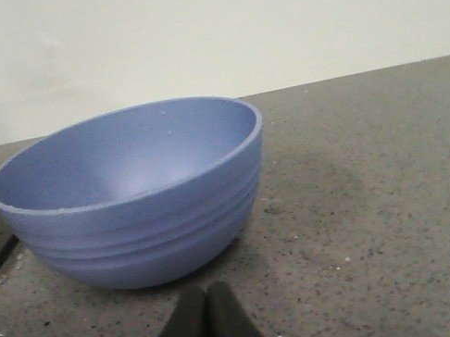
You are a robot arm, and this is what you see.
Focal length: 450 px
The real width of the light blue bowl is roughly 12 centimetres.
